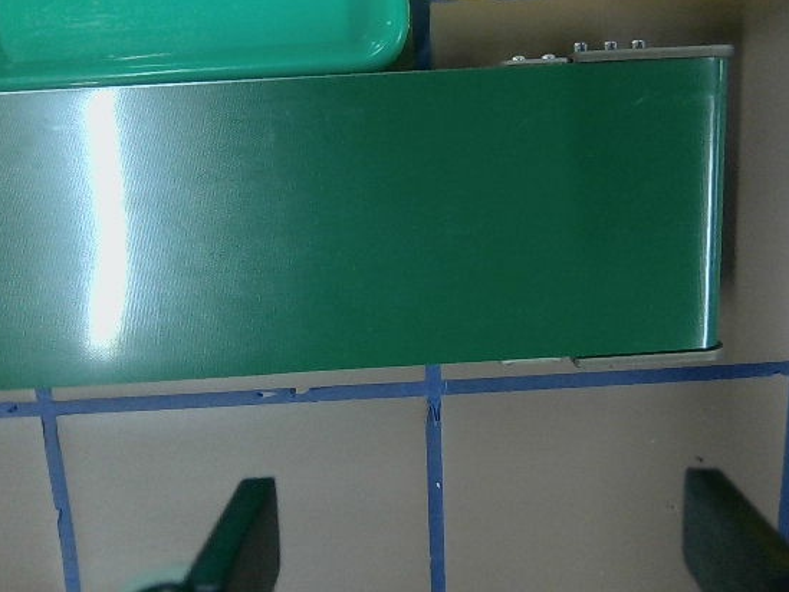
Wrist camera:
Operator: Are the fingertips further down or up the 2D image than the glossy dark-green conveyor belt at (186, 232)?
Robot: down
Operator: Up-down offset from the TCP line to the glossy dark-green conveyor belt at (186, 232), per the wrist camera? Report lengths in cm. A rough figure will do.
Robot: 5 up
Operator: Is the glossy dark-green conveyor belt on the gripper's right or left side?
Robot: left
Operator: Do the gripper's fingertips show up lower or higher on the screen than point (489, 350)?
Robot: lower
